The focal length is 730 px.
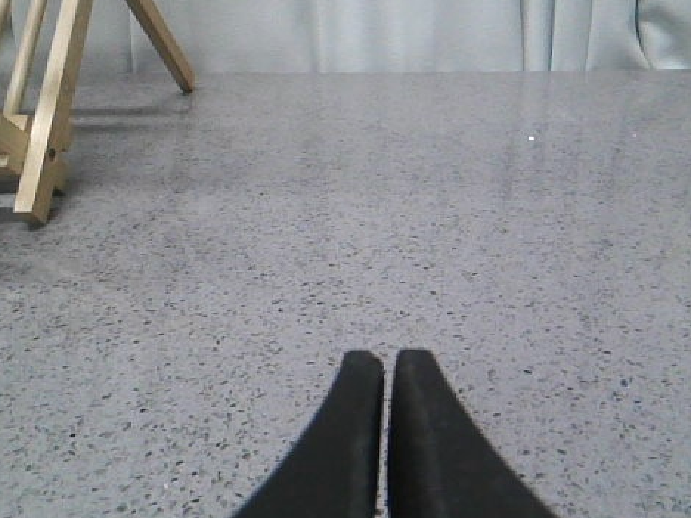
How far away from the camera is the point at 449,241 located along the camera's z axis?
36.3 centimetres

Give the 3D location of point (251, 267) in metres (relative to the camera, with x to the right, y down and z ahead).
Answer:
(-0.044, 0.004, 0.347)

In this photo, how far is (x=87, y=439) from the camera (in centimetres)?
25.0

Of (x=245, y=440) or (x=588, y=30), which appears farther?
(x=588, y=30)

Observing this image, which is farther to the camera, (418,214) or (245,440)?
(418,214)

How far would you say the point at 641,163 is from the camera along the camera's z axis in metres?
0.445

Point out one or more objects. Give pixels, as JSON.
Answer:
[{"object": "wooden dish rack", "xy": [5, 34]}]

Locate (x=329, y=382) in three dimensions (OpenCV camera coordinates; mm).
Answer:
(-5, 44, 267)

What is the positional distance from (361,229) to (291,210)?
4.7 centimetres

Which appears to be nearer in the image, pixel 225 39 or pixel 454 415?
pixel 454 415

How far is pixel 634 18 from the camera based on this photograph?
2.103 feet

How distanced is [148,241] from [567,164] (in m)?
0.254

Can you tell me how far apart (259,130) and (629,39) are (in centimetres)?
36.1

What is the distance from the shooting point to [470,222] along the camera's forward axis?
0.381 metres

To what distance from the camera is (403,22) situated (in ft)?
2.185

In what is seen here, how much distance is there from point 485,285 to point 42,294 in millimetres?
195

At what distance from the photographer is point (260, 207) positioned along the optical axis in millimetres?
410

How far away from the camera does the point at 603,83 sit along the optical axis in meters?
0.616
